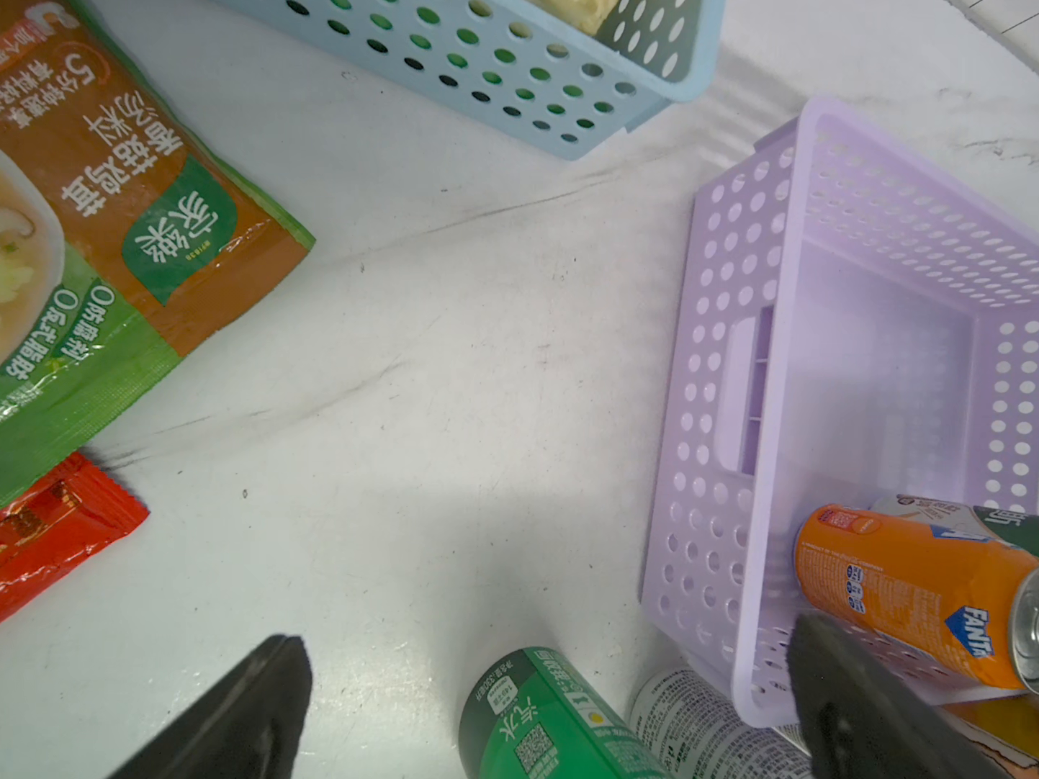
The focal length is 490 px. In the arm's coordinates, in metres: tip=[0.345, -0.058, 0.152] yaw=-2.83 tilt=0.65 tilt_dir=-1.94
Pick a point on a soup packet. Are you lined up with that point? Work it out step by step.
Soup packet: at (38, 240)
Spot straight below the gripper: (391, 505)
Error right in the picture: about -0.114 m
Error up in the picture: about 0.095 m
Picture right, in the arm's axes = (cos(yaw), sin(yaw)) = (cos(-2.83), sin(-2.83)) = (-0.952, -0.307)
Picture up, in the arm's axes = (-sin(yaw), cos(yaw)) = (0.307, -0.952)
Move = error right * picture right + error up * picture up = -0.114 * (-0.952, -0.307) + 0.095 * (0.307, -0.952) = (0.138, -0.055) m
New position = tip + move = (0.345, -0.058) + (0.138, -0.055) = (0.483, -0.113) m
Length of the move = sqrt(0.138^2 + (-0.055)^2) = 0.149 m
Lined up (within 0.02 m)? 0.149 >= 0.02, so no
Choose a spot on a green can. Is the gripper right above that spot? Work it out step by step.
Green can: at (547, 747)
Spot straight below the gripper: (391, 505)
Error right in the picture: about 0.045 m
Error up in the picture: about -0.076 m
Picture right, in the arm's axes = (cos(yaw), sin(yaw)) = (cos(-2.83), sin(-2.83)) = (-0.952, -0.307)
Picture up, in the arm's axes = (-sin(yaw), cos(yaw)) = (0.307, -0.952)
Move = error right * picture right + error up * picture up = 0.045 * (-0.952, -0.307) + (-0.076) * (0.307, -0.952) = (-0.066, 0.059) m
New position = tip + move = (0.345, -0.058) + (-0.066, 0.059) = (0.279, 0.001) m
Length of the move = sqrt((-0.066)^2 + 0.059^2) = 0.089 m
Lined up (within 0.02 m)? 0.089 >= 0.02, so no
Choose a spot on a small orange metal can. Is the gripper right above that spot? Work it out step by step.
Small orange metal can: at (950, 592)
Spot straight below the gripper: (391, 505)
Error right in the picture: about 0.243 m
Error up in the picture: about -0.044 m
Picture right, in the arm's axes = (cos(yaw), sin(yaw)) = (cos(-2.83), sin(-2.83)) = (-0.952, -0.307)
Picture up, in the arm's axes = (-sin(yaw), cos(yaw)) = (0.307, -0.952)
Move = error right * picture right + error up * picture up = 0.243 * (-0.952, -0.307) + (-0.044) * (0.307, -0.952) = (-0.245, -0.033) m
New position = tip + move = (0.345, -0.058) + (-0.245, -0.033) = (0.100, -0.091) m
Length of the move = sqrt((-0.245)^2 + (-0.033)^2) = 0.247 m
Lined up (within 0.02 m)? 0.247 >= 0.02, so no
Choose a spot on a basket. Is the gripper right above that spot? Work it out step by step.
Basket: at (897, 336)
Spot straight below the gripper: (391, 505)
Error right in the picture: about 0.367 m
Error up in the picture: about 0.082 m
Picture right, in the arm's axes = (cos(yaw), sin(yaw)) = (cos(-2.83), sin(-2.83)) = (-0.952, -0.307)
Picture up, in the arm's axes = (-sin(yaw), cos(yaw)) = (0.307, -0.952)
Move = error right * picture right + error up * picture up = 0.367 * (-0.952, -0.307) + 0.082 * (0.307, -0.952) = (-0.324, -0.191) m
New position = tip + move = (0.345, -0.058) + (-0.324, -0.191) = (0.021, -0.249) m
Length of the move = sqrt((-0.324)^2 + (-0.191)^2) = 0.376 m
Lined up (within 0.02 m)? 0.376 >= 0.02, so no
